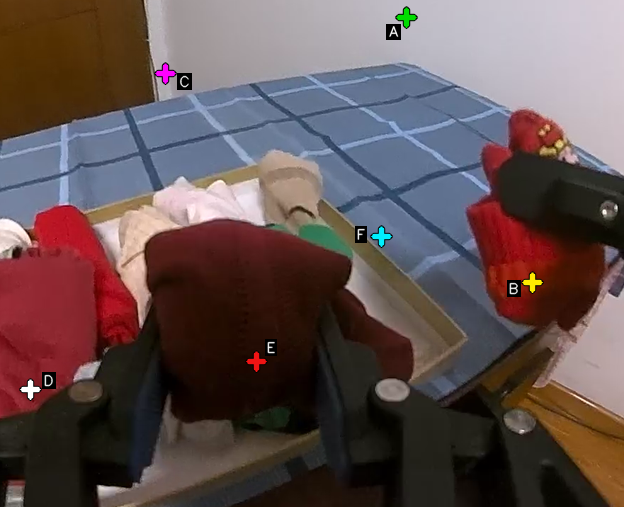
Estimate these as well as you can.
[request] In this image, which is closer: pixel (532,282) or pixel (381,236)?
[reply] It's pixel (532,282).
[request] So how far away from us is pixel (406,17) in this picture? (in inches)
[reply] It's roughly 30 inches from the lens.
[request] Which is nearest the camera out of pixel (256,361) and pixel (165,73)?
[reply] Pixel (256,361).
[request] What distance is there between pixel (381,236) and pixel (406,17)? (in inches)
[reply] 24 inches or so.
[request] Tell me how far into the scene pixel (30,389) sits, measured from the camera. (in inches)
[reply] Close to 7 inches.
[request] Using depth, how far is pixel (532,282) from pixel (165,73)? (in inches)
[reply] About 63 inches, straight-line.
